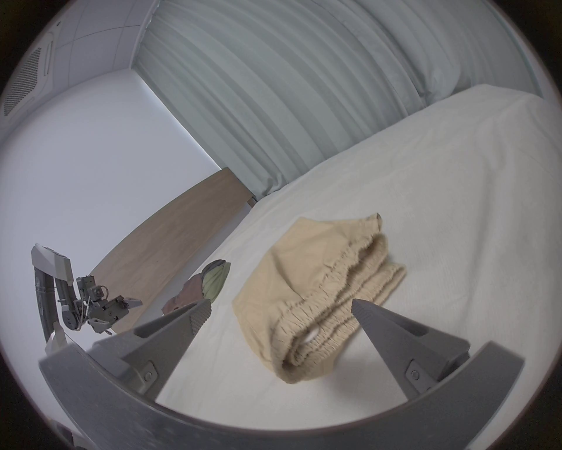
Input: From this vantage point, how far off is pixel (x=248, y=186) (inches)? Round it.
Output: Around 54 inches
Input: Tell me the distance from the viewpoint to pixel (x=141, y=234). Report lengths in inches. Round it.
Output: Around 30 inches
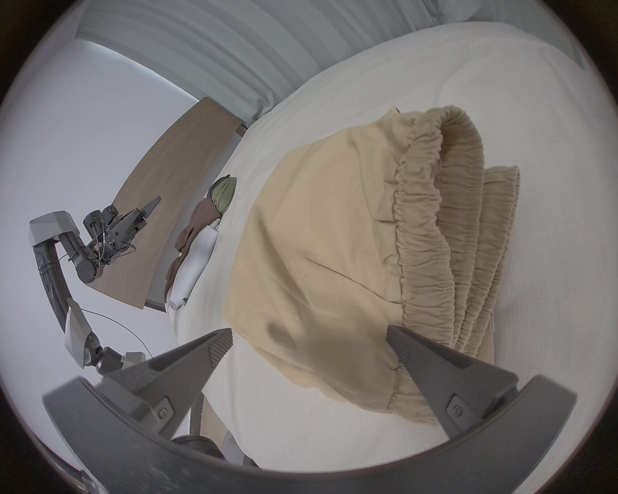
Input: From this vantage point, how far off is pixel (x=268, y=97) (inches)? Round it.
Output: Around 37 inches
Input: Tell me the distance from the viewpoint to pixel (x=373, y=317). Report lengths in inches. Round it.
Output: Around 4 inches
